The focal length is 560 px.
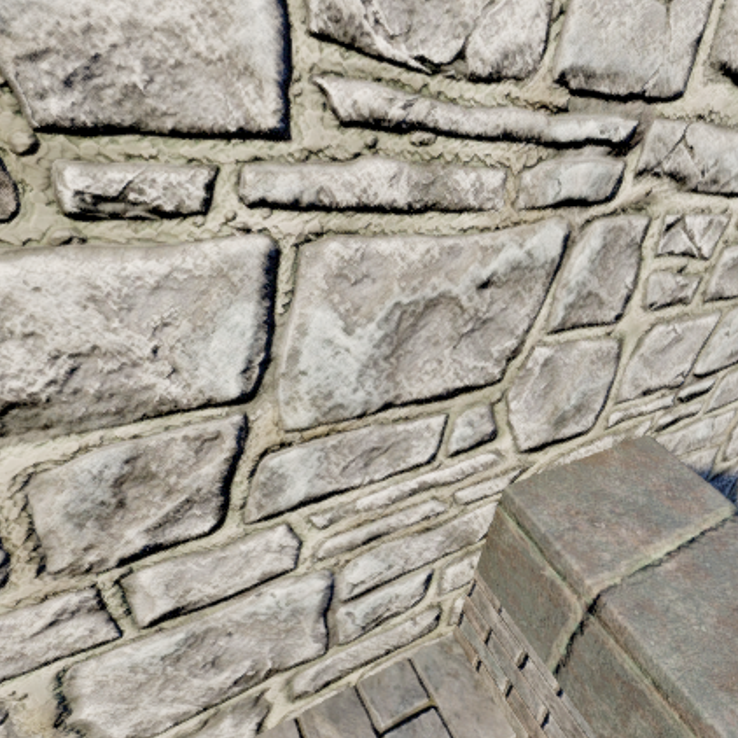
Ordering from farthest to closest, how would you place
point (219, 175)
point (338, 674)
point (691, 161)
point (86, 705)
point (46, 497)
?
1. point (338, 674)
2. point (86, 705)
3. point (691, 161)
4. point (46, 497)
5. point (219, 175)

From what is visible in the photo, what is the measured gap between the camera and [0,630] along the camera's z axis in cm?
149

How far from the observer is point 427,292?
4.86 ft

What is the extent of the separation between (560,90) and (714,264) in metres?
1.23

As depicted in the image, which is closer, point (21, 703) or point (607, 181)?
point (607, 181)

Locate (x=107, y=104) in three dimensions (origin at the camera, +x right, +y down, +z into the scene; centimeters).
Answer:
(-42, -43, 94)

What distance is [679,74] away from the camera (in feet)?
4.71

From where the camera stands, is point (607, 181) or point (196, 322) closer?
point (196, 322)

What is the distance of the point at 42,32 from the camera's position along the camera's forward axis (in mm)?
853

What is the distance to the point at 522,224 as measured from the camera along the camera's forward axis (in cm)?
149

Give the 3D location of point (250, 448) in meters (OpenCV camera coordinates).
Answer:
(-0.30, 0.20, 1.52)

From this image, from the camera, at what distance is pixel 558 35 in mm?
1210

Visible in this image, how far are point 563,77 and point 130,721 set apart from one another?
7.58 feet

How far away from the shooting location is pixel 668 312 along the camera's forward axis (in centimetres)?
212

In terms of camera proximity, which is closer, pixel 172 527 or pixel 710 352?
pixel 172 527

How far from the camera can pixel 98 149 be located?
3.19ft

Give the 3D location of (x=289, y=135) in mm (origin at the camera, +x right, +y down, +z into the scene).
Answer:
(-148, -458, 1088)

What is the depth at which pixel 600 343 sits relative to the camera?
2.02 m

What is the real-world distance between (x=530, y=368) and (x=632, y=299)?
478mm

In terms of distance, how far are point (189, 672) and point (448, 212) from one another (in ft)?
5.55

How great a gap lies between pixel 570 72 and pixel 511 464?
144cm

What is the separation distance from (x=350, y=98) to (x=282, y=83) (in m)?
0.14

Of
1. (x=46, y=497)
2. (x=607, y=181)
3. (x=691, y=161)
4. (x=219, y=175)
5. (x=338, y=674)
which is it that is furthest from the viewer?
(x=338, y=674)
